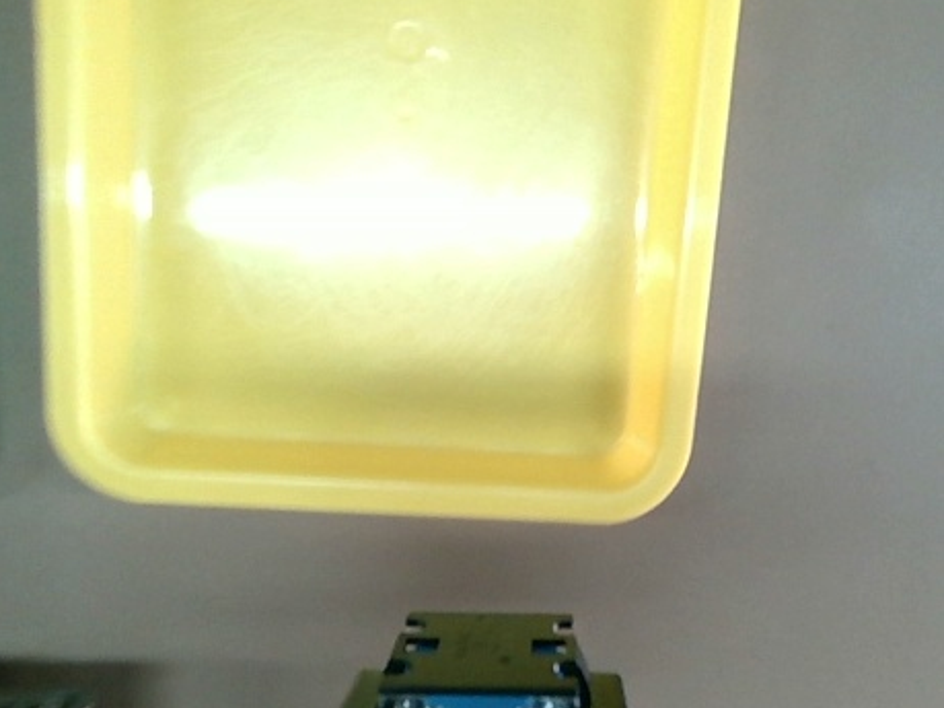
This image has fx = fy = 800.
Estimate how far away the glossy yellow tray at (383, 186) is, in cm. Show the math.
True size ≈ 26.6 cm
Edge pixels: (46, 227), (714, 227)
Apparent size = 714 − 46 = 668 px
Distance = focal length × true size / apparent size = 800 × 26.6 / 668 = 31.9 cm
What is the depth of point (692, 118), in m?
0.33
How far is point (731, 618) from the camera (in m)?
0.40
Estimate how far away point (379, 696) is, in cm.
12.8
